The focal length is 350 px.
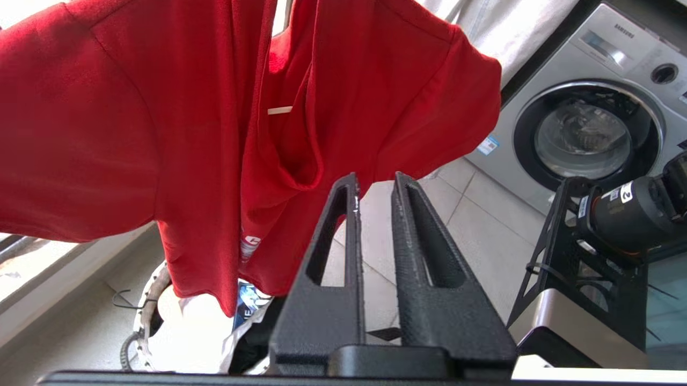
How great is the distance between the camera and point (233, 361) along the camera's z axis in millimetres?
801

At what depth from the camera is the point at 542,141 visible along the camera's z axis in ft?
4.367

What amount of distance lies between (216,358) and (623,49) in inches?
55.98

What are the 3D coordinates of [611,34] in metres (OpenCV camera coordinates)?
(0.822, -0.494, 1.059)

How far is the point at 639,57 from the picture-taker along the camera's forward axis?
3.441ft

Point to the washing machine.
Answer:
(585,117)

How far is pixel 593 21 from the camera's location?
1069mm

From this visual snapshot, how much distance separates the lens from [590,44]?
1106mm

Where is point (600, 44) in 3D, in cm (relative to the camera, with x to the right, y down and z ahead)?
(81.2, -47.6, 108.8)

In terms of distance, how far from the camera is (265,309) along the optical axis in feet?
2.766

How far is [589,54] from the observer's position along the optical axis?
3.683 ft

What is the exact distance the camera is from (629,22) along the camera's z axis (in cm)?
102.8
